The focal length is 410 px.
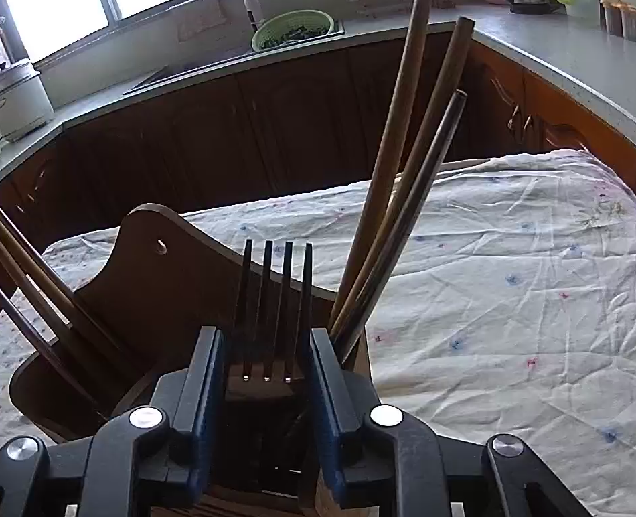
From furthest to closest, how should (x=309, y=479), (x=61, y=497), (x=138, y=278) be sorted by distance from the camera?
(x=138, y=278) > (x=309, y=479) > (x=61, y=497)

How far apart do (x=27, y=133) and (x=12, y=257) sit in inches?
65.43

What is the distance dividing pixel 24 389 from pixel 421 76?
1260mm

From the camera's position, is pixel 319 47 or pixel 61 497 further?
pixel 319 47

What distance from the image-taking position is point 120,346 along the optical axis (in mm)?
182

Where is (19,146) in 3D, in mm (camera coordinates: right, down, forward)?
(-1088, -407, 1188)

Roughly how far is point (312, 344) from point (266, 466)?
4.9 cm

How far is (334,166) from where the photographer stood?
137.2 centimetres

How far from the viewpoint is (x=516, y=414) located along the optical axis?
22.9 centimetres

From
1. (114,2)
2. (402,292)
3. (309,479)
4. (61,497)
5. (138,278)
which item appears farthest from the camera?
(114,2)

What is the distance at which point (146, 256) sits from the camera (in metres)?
0.15

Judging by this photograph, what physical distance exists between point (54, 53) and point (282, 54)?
1518 mm

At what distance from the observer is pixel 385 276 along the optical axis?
111mm

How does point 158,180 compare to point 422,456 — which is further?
point 158,180

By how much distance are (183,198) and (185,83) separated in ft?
1.47

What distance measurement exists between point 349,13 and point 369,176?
2.352ft

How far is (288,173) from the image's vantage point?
1395 millimetres

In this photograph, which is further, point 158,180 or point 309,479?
point 158,180

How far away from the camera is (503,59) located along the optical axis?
79.2 cm

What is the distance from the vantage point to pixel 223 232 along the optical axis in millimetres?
463

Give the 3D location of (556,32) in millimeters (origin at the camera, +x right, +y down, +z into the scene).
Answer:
(605, -523, 769)

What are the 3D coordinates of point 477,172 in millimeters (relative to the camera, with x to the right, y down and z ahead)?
(187, -96, 447)

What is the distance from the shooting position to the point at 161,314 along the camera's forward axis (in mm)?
164
